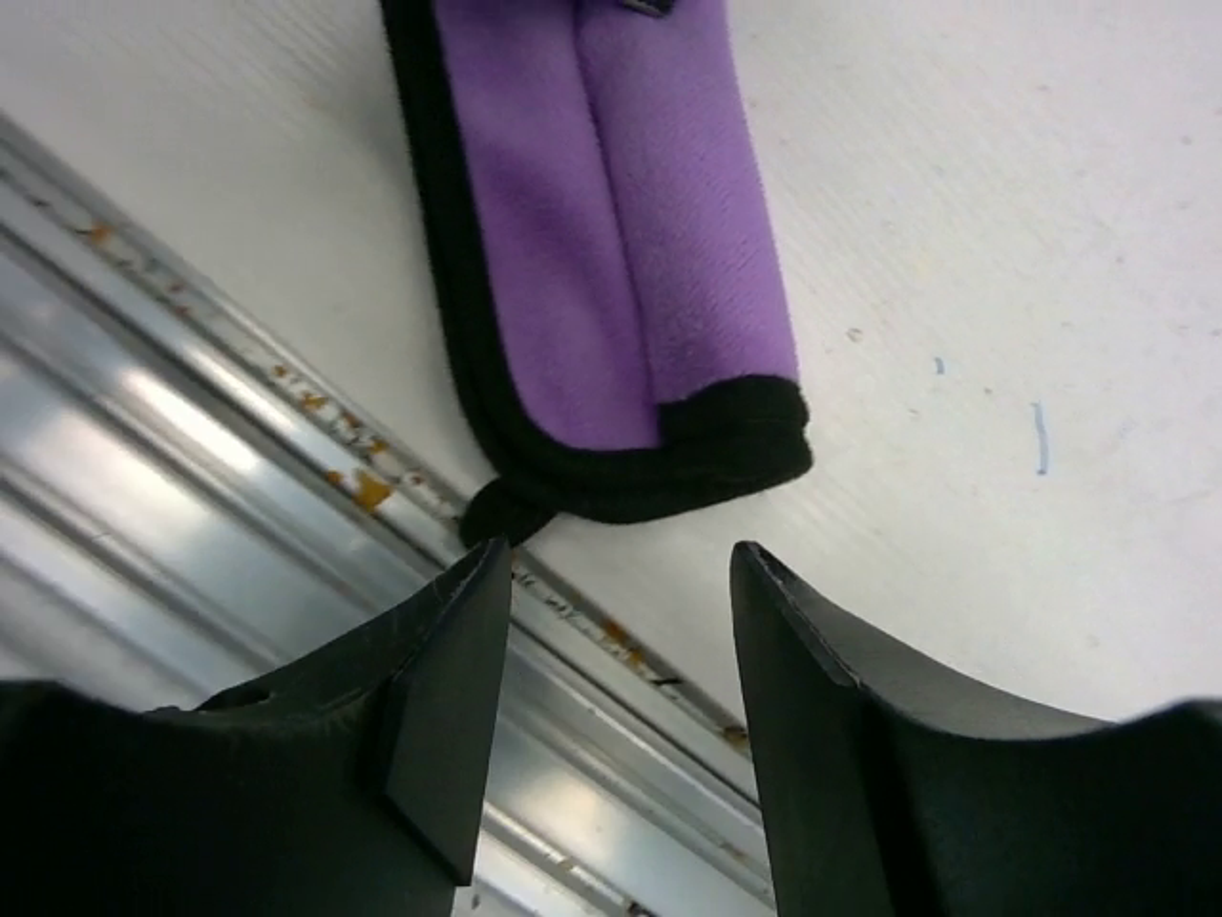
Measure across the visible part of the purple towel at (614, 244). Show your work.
Real size ≈ 8.9 cm
Edge pixels: (432, 273), (767, 221)
Apparent size = √((767 − 432)² + (273 − 221)²) = 339 px
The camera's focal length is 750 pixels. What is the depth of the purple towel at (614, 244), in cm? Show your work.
Distance = focal length × real size / apparent size = 750 × 8.9 / 339 = 19.7 cm
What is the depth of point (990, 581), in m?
0.246
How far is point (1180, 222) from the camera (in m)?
0.252
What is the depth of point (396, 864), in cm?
7.7
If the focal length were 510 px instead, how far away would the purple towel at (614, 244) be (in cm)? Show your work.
Distance = focal length × real size / apparent size = 510 × 8.9 / 339 = 13.4 cm
